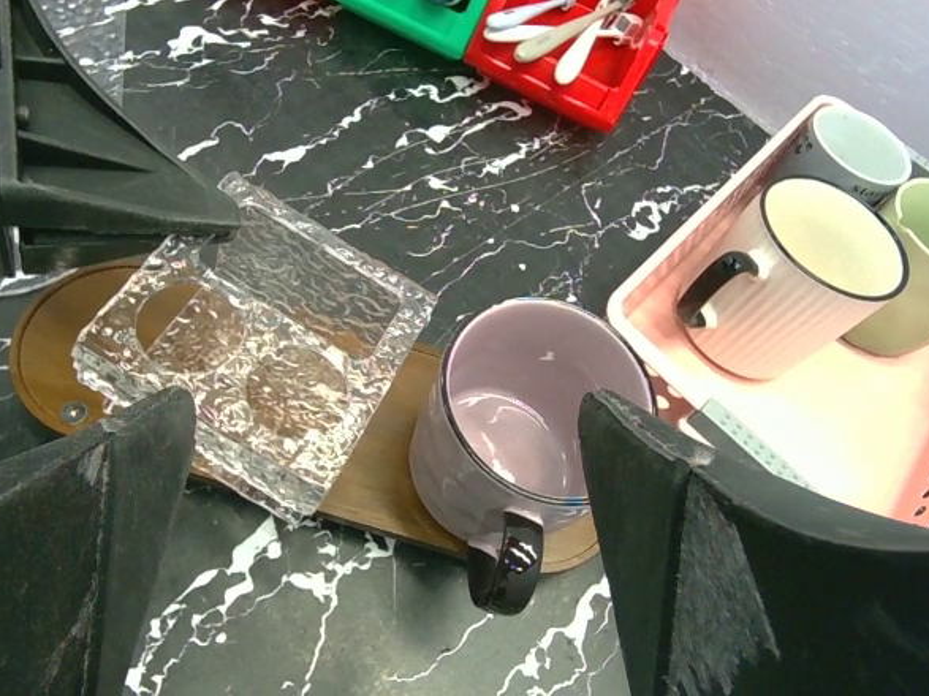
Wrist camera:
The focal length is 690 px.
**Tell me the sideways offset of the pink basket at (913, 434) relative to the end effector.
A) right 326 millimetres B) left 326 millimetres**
A) right 326 millimetres

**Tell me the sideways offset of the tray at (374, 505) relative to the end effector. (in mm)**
Left 12 millimetres

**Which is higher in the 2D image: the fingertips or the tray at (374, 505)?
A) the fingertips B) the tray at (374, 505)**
A) the fingertips

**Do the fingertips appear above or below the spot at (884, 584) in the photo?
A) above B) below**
A) above

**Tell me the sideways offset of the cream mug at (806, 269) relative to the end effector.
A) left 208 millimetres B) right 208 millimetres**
B) right 208 millimetres

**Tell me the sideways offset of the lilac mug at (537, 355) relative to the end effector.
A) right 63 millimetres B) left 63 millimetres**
A) right 63 millimetres

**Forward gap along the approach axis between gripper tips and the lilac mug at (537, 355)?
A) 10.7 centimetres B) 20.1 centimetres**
A) 10.7 centimetres

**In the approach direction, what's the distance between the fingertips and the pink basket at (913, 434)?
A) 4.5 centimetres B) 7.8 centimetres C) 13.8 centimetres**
C) 13.8 centimetres

